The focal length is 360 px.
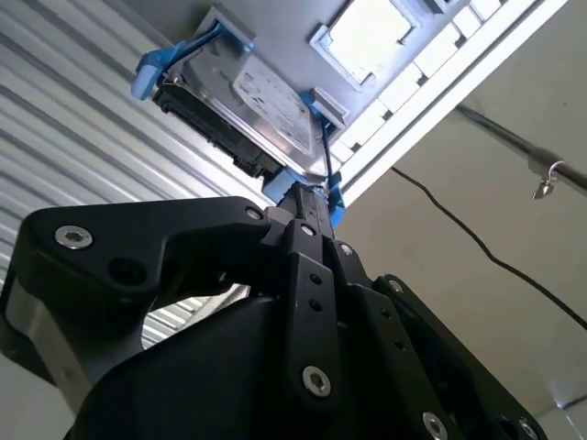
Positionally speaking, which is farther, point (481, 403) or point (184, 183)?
point (184, 183)

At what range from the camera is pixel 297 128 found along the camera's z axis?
224 mm

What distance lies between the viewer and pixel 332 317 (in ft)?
0.262

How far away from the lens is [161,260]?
0.244ft

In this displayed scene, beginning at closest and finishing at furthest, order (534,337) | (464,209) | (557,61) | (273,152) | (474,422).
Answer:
(474,422) → (273,152) → (557,61) → (464,209) → (534,337)

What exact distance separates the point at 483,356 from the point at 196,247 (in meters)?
2.091

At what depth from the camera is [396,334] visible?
0.083 m

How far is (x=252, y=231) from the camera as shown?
0.329ft

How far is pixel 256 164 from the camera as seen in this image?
18.1 cm

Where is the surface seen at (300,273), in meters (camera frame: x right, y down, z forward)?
(0.002, 0.012, 0.088)

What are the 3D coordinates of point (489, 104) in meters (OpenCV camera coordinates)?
(0.613, -0.374, 1.127)

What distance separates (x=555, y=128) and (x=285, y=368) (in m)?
1.427

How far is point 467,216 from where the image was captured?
1.347 metres

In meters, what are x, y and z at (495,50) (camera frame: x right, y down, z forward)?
(0.166, -0.142, 0.296)

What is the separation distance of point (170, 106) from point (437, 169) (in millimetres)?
1216

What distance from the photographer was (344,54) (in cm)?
27.6

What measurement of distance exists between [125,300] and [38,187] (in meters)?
0.370

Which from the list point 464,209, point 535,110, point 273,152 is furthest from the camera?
point 464,209

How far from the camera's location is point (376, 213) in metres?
1.338

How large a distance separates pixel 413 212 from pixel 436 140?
27.7 cm

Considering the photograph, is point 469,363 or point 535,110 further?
point 535,110

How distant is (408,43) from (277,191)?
0.186 meters

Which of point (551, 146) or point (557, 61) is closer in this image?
point (557, 61)
